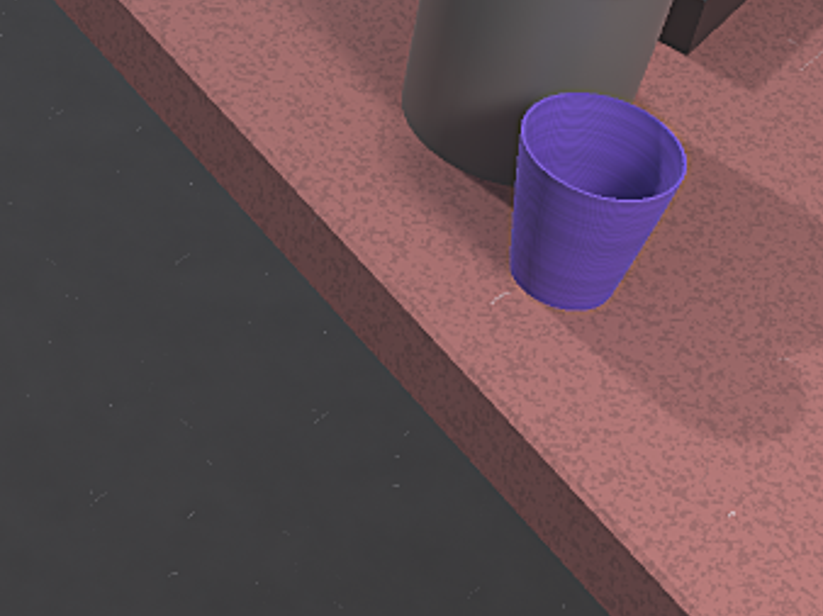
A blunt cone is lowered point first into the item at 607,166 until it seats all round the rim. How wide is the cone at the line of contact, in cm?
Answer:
5.0
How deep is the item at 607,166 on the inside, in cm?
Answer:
5.0
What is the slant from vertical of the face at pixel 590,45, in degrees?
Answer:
2
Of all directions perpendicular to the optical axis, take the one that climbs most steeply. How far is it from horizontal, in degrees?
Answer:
49
